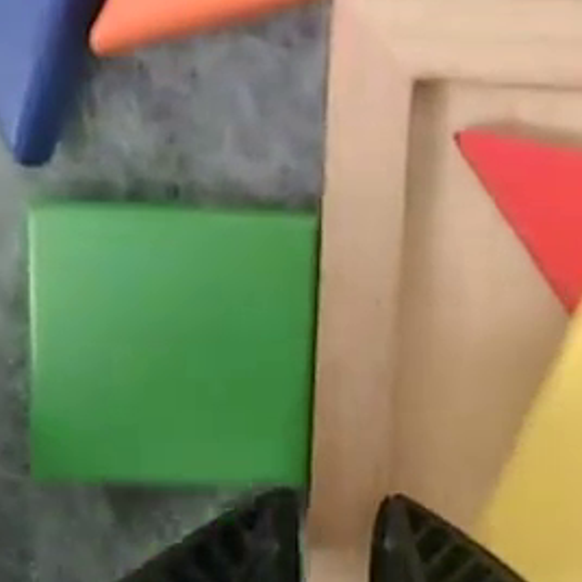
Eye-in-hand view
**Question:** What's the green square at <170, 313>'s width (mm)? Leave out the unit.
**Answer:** 35

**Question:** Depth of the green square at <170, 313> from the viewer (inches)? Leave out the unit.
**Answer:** 4.7

